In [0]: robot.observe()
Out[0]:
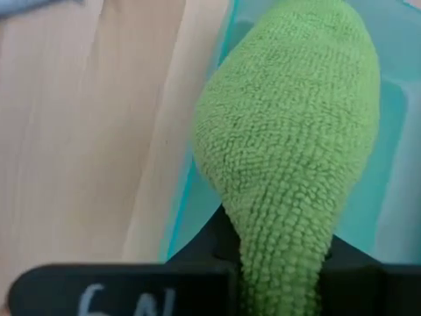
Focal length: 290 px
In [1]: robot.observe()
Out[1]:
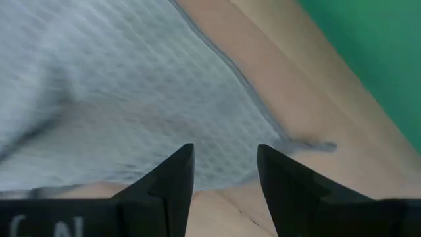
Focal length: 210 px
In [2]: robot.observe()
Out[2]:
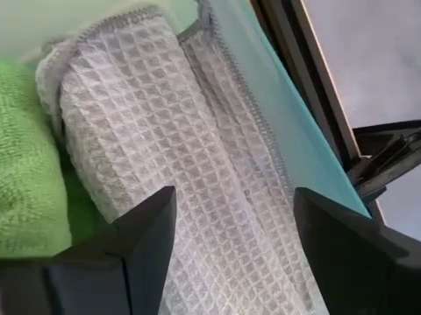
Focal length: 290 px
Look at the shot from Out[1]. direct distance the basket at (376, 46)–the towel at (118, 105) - 162 mm
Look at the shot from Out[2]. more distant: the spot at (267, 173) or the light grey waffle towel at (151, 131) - The spot at (267, 173)
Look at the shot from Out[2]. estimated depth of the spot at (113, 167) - 122 mm
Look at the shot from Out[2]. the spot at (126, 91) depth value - 131 mm
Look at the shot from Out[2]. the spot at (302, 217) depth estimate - 97 mm
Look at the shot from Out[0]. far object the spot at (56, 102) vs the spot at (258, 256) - The spot at (56, 102)
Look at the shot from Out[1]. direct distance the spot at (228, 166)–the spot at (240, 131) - 26 mm
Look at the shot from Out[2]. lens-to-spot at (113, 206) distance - 122 mm
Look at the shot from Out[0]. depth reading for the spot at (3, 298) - 171 mm
